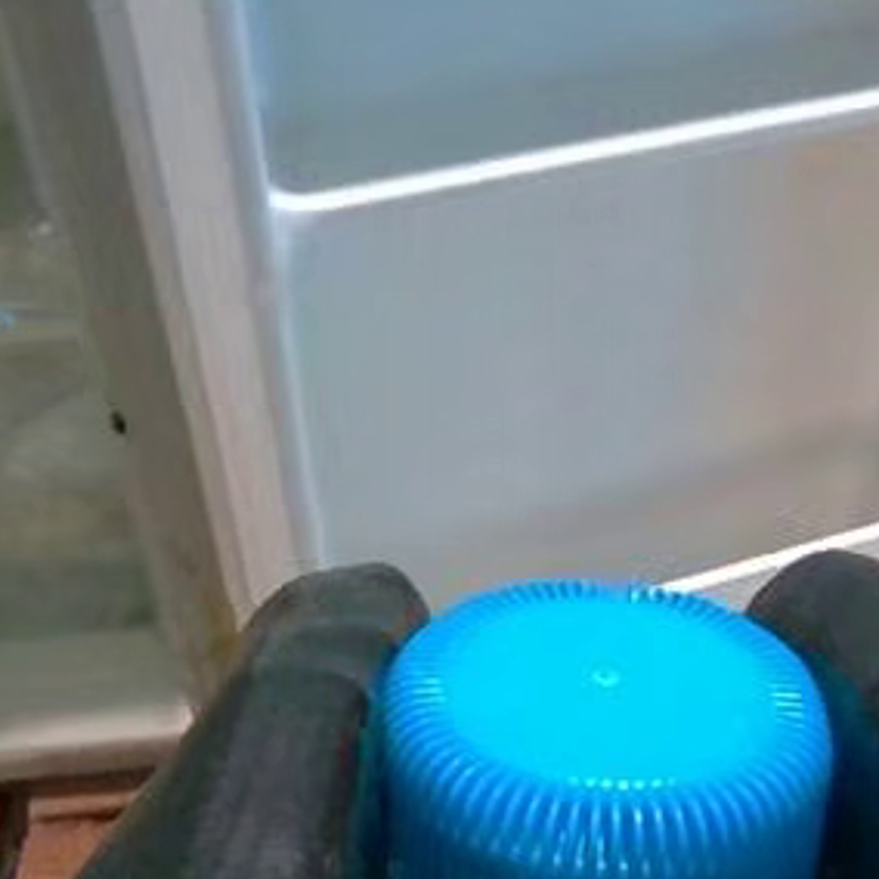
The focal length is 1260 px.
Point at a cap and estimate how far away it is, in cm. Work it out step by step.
Location: (605, 775)
Edges: (391, 812), (824, 812)
Apparent span = 824 - 391 = 433 px
True span ≈ 2.5 cm
Distance from the camera = focal length × true span / apparent span = 1260 × 2.5 / 433 = 7.3 cm
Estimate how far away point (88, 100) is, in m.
0.40
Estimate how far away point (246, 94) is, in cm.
33.9
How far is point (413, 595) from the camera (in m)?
0.09
